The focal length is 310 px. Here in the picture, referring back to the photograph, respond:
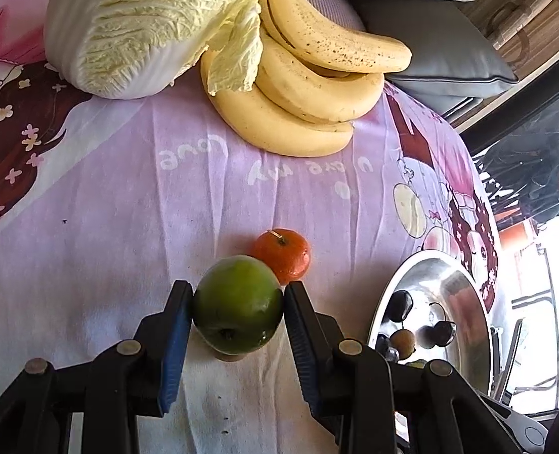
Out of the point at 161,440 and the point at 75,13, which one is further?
the point at 161,440

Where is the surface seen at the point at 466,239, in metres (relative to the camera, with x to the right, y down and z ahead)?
(0.261, 0.020, 0.373)

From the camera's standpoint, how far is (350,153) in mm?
302

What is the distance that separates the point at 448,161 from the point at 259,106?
36.9 centimetres

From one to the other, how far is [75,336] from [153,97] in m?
0.17

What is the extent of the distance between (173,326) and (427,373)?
0.07 metres

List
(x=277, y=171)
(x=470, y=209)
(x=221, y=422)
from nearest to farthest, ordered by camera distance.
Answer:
(x=221, y=422), (x=277, y=171), (x=470, y=209)

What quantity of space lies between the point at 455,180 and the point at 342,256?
1.003 ft

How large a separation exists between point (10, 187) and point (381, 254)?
0.930 ft

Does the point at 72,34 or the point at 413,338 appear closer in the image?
the point at 72,34

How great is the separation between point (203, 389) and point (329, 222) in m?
0.15

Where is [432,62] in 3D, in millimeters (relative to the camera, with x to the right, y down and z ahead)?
(269, -268, 425)

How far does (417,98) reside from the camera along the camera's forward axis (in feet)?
1.62

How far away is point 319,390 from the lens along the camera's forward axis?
0.235ft

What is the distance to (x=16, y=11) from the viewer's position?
0.15 meters

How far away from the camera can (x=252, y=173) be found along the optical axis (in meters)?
0.23

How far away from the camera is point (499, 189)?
1.04 m

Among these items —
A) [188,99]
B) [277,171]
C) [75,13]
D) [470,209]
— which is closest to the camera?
[75,13]

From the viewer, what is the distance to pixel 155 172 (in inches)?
7.05

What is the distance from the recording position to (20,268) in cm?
11.9

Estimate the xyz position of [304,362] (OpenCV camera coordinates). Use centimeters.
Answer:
(0.8, 4.0, 8.7)

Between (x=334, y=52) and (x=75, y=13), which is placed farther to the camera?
(x=334, y=52)

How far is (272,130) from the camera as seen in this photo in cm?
22.2
